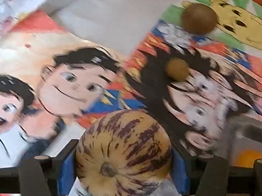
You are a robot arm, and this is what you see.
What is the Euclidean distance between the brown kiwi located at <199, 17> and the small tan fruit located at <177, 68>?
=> Approx. 11.7 centimetres.
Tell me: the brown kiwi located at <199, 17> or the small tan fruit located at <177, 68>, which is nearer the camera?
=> The small tan fruit.
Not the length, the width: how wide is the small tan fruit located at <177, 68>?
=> Approx. 3.0 centimetres.
